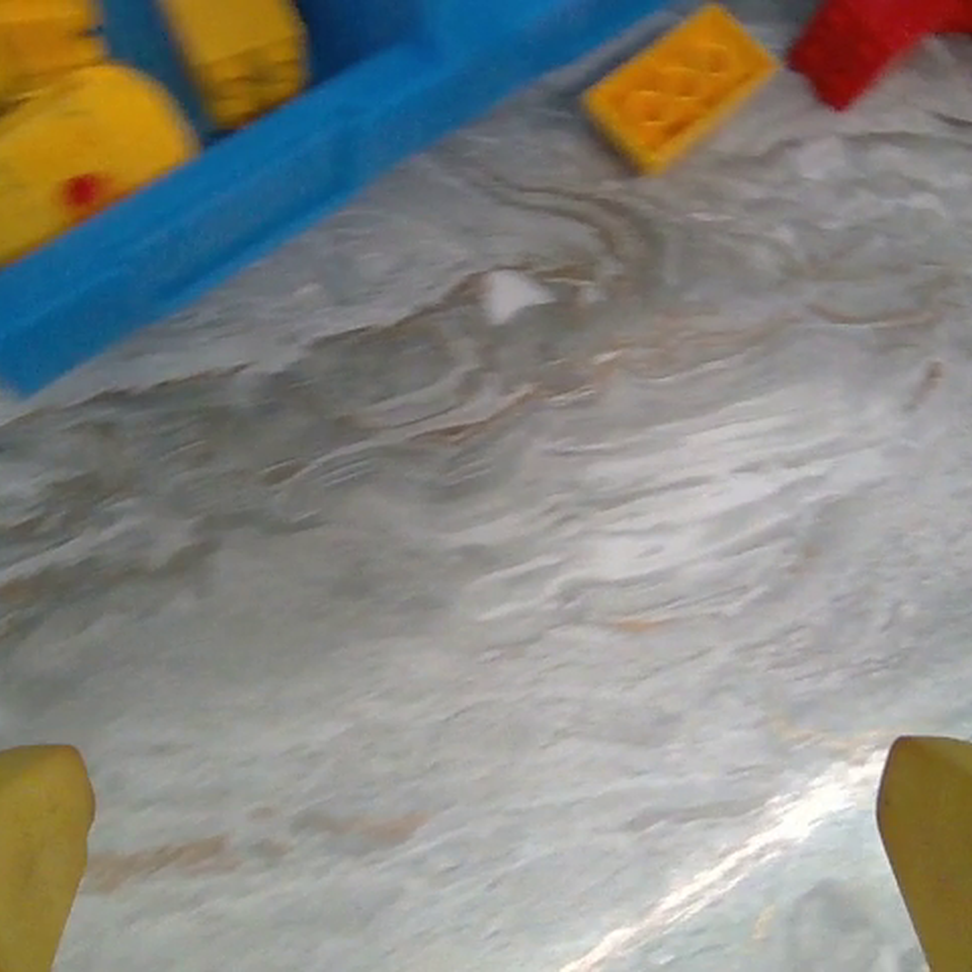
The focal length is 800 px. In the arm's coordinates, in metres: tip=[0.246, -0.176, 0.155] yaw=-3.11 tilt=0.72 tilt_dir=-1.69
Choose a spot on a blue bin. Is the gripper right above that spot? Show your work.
Blue bin: at (408, 69)
Where the gripper would land: (414, 736)
Gap right in the picture ~ -0.010 m
Gap up in the picture ~ 0.170 m
Picture right, in the arm's axes = (cos(yaw), sin(yaw)) = (cos(-3.11), sin(-3.11)) = (-1.000, -0.032)
Picture up, in the arm's axes = (-sin(yaw), cos(yaw)) = (0.032, -1.000)
Move = gap right * picture right + gap up * picture up = -0.010 * (-1.000, -0.032) + 0.170 * (0.032, -1.000) = (0.015, -0.170) m
Target = tip + move = (0.246, -0.176) + (0.015, -0.170) = (0.261, -0.346) m
Length of the move = sqrt(0.015**2 + (-0.170)**2) = 0.171 m
Lined up (within 0.02 m)? 0.171 >= 0.02, so no
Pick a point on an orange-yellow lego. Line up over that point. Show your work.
Orange-yellow lego: at (695, 75)
Where the gripper would land: (414, 736)
Gap right in the picture ~ 0.088 m
Gap up in the picture ~ 0.212 m
Picture right, in the arm's axes = (cos(yaw), sin(yaw)) = (cos(-3.11), sin(-3.11)) = (-1.000, -0.032)
Picture up, in the arm's axes = (-sin(yaw), cos(yaw)) = (0.032, -1.000)
Move = gap right * picture right + gap up * picture up = 0.088 * (-1.000, -0.032) + 0.212 * (0.032, -1.000) = (-0.081, -0.215) m
Target = tip + move = (0.246, -0.176) + (-0.081, -0.215) = (0.165, -0.391) m
Length of the move = sqrt((-0.081)**2 + (-0.215)**2) = 0.230 m
Lined up before moving (within 0.02 m)? 0.230 >= 0.02, so no
